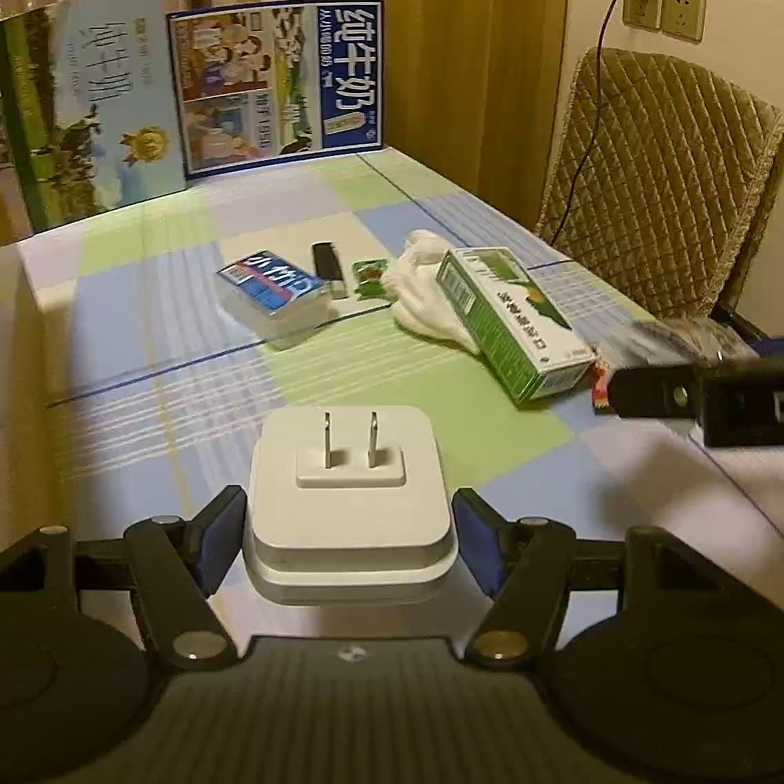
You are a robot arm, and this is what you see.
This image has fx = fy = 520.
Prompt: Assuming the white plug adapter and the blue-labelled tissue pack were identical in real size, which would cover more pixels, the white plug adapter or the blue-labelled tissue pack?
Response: The white plug adapter.

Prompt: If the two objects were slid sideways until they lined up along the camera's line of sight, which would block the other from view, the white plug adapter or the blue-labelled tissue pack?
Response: The white plug adapter.

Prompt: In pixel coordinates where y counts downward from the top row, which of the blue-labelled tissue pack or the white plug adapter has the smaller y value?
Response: The blue-labelled tissue pack.

